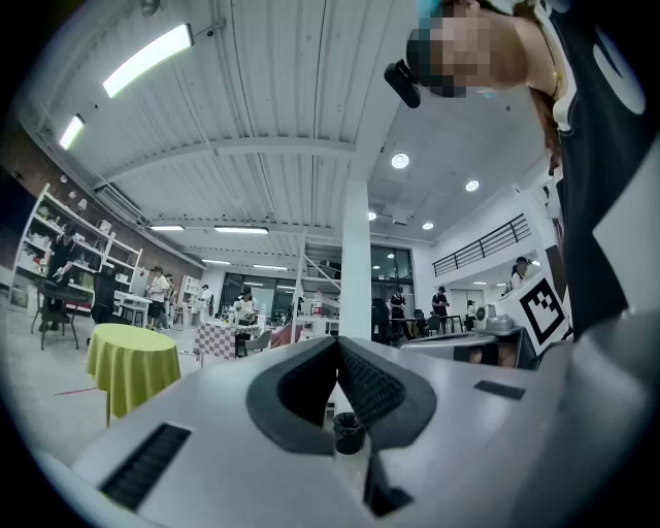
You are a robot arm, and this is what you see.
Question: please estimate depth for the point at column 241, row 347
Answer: Somewhere near 180.0 cm.

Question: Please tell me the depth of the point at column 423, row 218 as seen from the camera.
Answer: That's 627.7 cm.

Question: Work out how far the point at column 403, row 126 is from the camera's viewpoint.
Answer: Roughly 289.4 cm from the viewpoint.

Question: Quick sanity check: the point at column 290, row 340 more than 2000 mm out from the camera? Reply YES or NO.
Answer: YES

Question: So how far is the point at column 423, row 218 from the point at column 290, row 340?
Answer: Around 695.8 cm.

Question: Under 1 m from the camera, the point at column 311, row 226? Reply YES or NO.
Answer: NO

